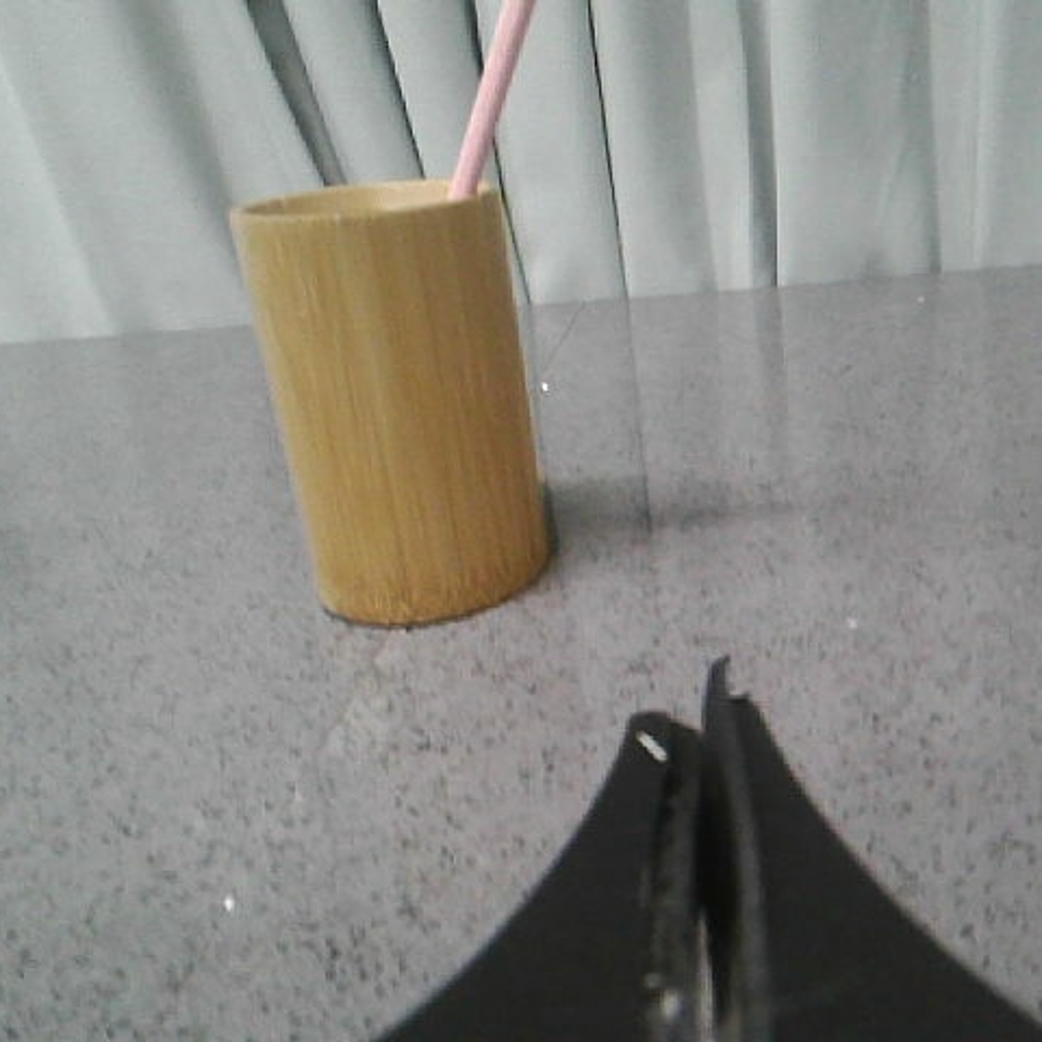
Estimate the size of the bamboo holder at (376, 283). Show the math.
Real size ≈ 15.1 cm
Opposite edges: (361, 185), (433, 620)
Size in the image = √((433 - 361)² + (620 - 185)²) = 441 px
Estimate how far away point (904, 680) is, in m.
0.295
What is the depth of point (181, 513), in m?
0.461
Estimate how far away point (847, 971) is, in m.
0.068
